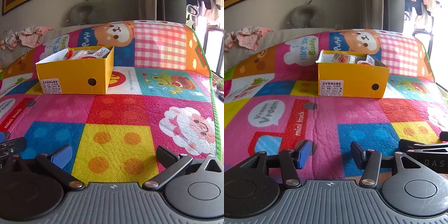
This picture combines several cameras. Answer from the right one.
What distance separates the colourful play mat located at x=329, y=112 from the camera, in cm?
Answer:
23.4 cm.
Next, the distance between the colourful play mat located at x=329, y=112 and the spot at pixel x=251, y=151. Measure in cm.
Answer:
14.8 cm.
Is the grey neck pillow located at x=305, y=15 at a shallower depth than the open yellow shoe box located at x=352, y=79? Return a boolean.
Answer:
False
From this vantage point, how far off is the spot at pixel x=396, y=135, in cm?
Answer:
19.4 cm.
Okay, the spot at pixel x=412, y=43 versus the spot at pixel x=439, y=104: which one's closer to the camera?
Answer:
The spot at pixel x=439, y=104.
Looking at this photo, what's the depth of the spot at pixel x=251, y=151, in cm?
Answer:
13.5 cm.
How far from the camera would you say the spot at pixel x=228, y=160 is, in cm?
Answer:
11.4 cm.
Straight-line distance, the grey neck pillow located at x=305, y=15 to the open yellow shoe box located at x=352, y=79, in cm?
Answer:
110.8 cm.
